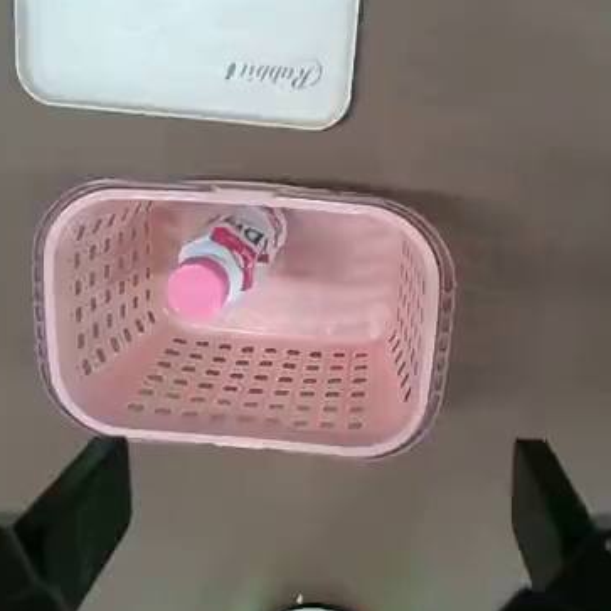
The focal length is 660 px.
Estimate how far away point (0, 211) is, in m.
0.63
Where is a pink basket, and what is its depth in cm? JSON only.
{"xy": [325, 362], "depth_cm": 62.3}
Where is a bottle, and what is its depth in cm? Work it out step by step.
Position in the image: (219, 265)
Edges: (200, 235), (251, 286)
Span in the image = sqrt((251 - 200)^2 + (286 - 235)^2) = 72 px
Real span: about 5.2 cm
Distance = focal length * real span / span in the image = 660 * 5.2 / 72 = 47.7 cm
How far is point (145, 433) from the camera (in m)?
0.49
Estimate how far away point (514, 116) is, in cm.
59.4
